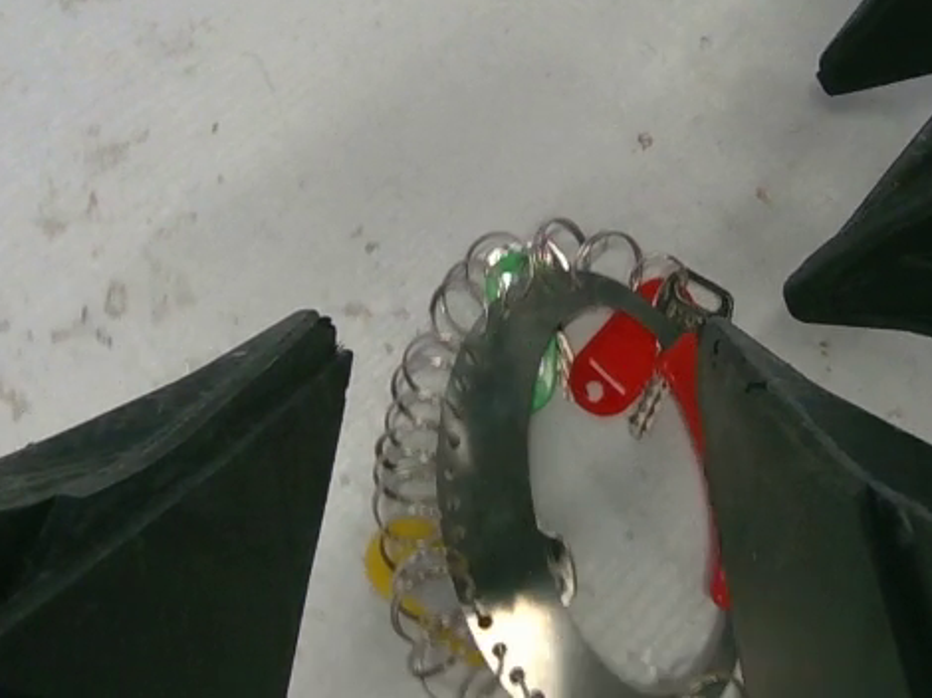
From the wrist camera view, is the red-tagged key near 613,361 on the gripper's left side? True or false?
false

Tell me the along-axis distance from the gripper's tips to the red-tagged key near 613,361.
About 0.053 m, forward only.

